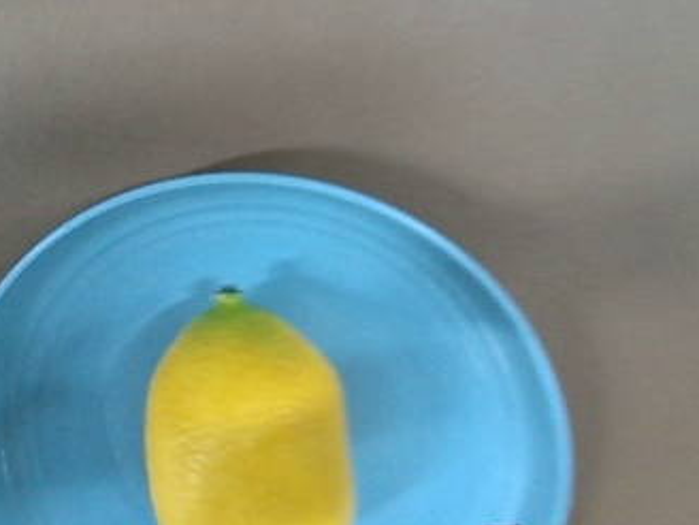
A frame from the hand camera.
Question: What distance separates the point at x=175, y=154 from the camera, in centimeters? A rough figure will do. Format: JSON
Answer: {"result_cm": 26}

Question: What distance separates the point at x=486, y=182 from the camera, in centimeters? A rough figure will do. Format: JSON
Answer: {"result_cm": 26}

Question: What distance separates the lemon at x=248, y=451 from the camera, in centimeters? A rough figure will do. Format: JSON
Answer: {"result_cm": 22}

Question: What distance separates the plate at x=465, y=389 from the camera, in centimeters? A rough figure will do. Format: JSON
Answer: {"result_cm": 27}

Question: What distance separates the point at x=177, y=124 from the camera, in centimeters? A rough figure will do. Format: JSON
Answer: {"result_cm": 26}

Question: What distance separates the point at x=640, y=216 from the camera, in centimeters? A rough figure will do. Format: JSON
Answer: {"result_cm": 26}

